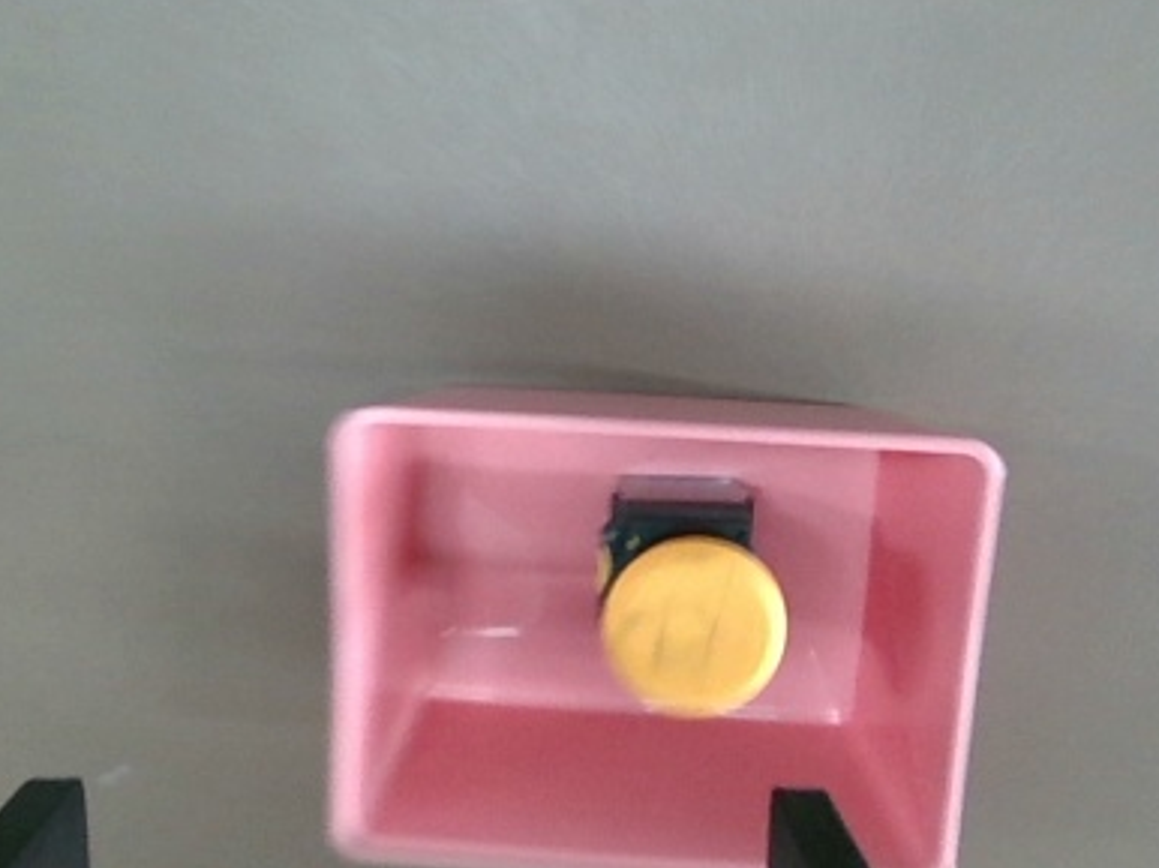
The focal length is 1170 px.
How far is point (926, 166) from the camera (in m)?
0.315
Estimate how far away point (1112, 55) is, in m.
0.307
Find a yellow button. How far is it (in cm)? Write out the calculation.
Position in the image: (698, 614)
Edge pixels: (633, 689), (760, 561)
Apparent size = √((760 - 633)² + (689 - 561)²) = 180 px
Actual size ≈ 4.0 cm
Distance from the camera = focal length · actual size / apparent size = 1170 · 4.0 / 180 = 26.0 cm
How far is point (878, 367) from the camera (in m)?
0.326
